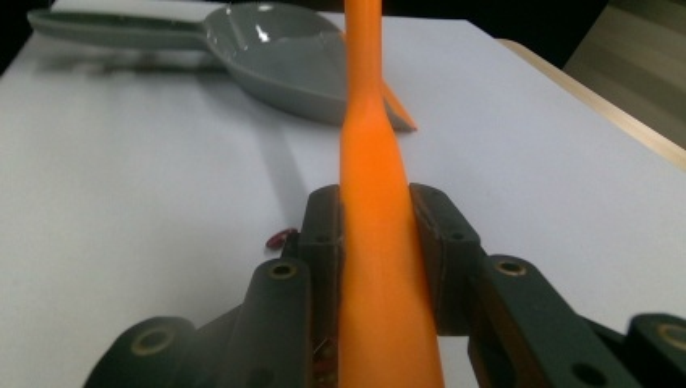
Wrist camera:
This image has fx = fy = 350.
Measured from the camera, pixel column 580, row 230 is 21.6cm away.
The range from the camera to pixel column 21, row 99 is 22.2cm.
Relative to the camera, pixel column 503, row 180 sits at a depth of 24.2cm.
Seen from the camera, pixel column 214, row 128 lies at a depth of 23.2cm.
The photo places pixel column 470, row 167 at a depth of 24.7cm.
The depth of pixel column 71, row 311 is 13.5cm.
